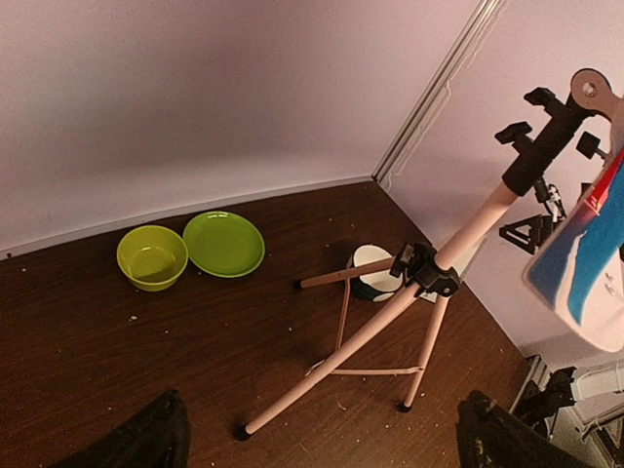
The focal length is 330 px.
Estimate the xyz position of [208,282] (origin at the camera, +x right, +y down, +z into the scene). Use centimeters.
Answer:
(-18.8, 6.3, 52.3)

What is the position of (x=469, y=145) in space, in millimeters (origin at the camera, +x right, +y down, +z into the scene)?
(396, -262, 788)

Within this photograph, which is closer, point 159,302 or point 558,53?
point 159,302

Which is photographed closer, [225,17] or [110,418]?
[110,418]

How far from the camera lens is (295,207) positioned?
74.0 cm

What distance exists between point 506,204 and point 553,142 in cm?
6.3

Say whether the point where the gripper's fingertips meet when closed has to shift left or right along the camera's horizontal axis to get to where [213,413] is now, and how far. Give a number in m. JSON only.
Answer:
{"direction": "left", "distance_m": 0.148}

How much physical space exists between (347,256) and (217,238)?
0.274m

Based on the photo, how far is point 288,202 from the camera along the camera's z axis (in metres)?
0.741

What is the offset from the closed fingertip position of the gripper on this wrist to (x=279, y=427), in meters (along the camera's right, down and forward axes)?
(-0.060, 0.206, 0.320)

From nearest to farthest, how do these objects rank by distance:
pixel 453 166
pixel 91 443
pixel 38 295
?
1. pixel 91 443
2. pixel 38 295
3. pixel 453 166

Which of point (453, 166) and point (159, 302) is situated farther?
point (453, 166)

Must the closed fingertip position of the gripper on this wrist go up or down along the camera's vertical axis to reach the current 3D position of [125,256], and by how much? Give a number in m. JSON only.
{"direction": "up", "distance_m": 0.033}

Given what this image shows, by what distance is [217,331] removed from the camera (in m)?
0.475

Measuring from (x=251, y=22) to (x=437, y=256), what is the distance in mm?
421

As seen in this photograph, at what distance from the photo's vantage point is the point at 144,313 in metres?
0.440

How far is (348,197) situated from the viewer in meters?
0.851

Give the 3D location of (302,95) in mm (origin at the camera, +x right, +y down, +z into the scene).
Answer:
(-35, -289, 593)

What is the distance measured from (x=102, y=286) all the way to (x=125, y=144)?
0.224 meters

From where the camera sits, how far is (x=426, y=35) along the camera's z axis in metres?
0.635

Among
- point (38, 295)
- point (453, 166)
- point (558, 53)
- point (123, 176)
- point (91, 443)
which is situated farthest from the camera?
point (453, 166)

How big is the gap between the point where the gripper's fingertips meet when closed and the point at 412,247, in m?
0.234

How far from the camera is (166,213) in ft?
1.942

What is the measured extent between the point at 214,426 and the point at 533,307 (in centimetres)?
80.5

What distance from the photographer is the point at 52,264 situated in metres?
0.409

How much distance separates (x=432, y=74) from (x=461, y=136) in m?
0.185

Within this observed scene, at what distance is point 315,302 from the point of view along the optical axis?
58.7 centimetres
